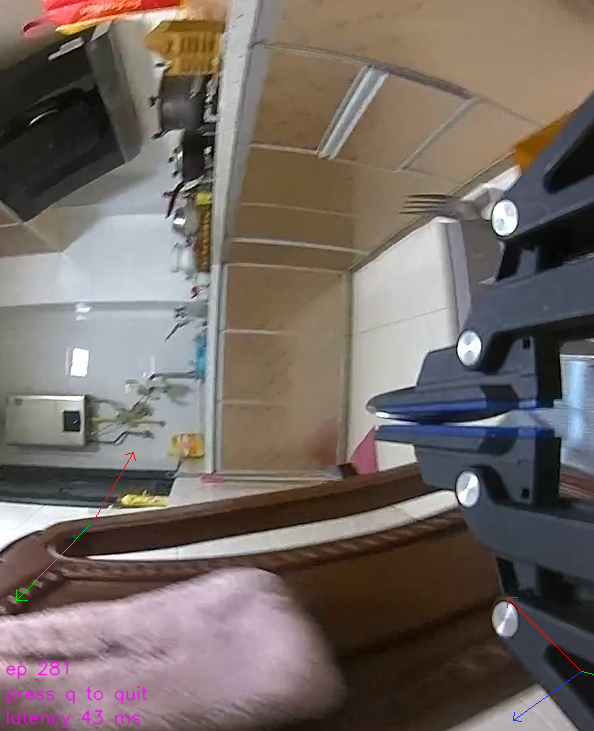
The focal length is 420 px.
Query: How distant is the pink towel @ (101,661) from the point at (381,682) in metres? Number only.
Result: 0.12
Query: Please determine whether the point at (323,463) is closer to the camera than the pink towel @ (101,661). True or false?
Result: false
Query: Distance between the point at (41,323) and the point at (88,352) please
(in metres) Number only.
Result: 0.41
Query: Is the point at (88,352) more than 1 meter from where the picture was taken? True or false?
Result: true
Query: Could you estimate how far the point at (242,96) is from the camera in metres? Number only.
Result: 0.81
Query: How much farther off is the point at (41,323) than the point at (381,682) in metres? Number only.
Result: 2.29
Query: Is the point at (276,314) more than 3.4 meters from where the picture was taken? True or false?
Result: false
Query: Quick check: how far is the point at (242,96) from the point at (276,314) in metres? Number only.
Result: 1.49
